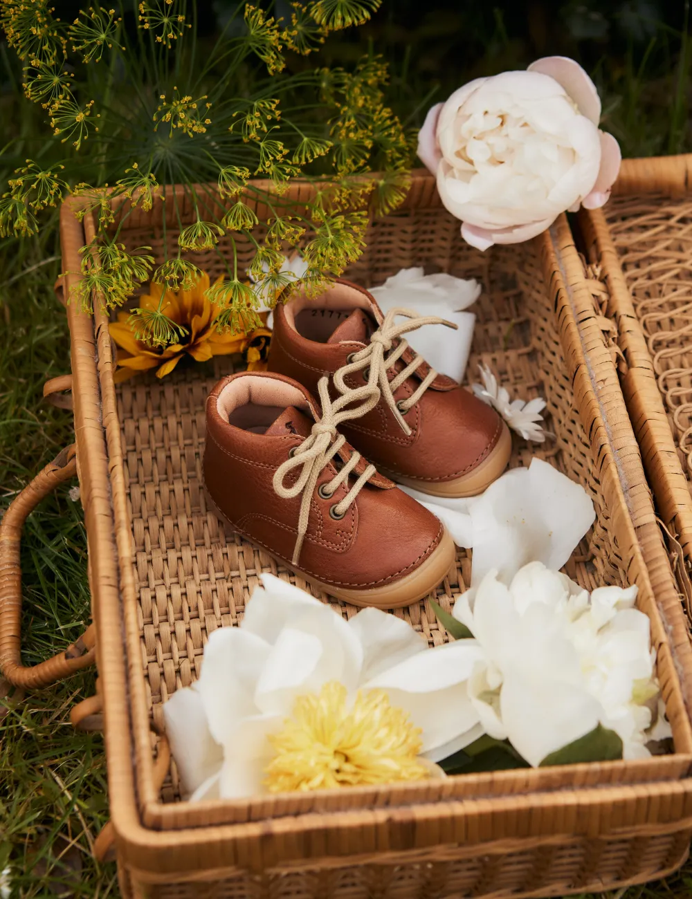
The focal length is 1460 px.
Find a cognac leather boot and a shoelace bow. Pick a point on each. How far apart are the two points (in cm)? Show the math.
Cognac leather boot: at (317, 493), depth ~ 61.0 cm
Shoelace bow: at (323, 455), depth ~ 60.6 cm
Gap in the image plane ~ 1.6 cm
Depth gap = 61.0 - 60.6 = 0.4 cm
Distance = sqrt(gap in the image plane**2 + depth gap**2) = sqrt(1.6**2 + 0.4**2) = 1.6 cm
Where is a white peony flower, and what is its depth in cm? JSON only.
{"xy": [304, 666], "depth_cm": 53.4}
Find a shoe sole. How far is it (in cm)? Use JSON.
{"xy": [371, 595], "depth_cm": 61.6}
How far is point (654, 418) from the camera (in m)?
0.625
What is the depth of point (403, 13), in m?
0.851
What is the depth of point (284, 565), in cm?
63.6
